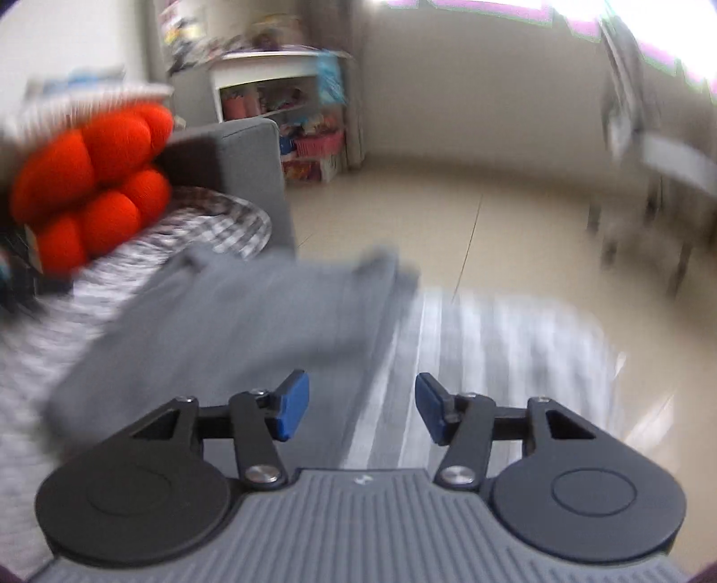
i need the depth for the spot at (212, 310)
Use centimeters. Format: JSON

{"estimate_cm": 26.2}

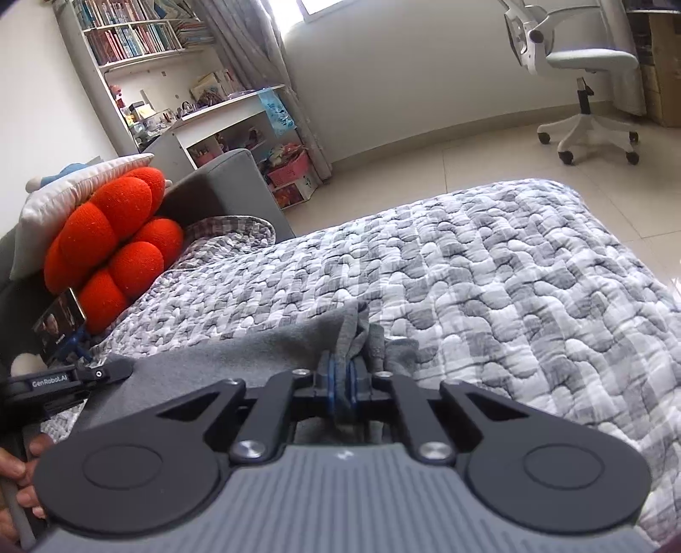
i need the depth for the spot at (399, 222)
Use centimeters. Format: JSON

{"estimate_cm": 30.4}

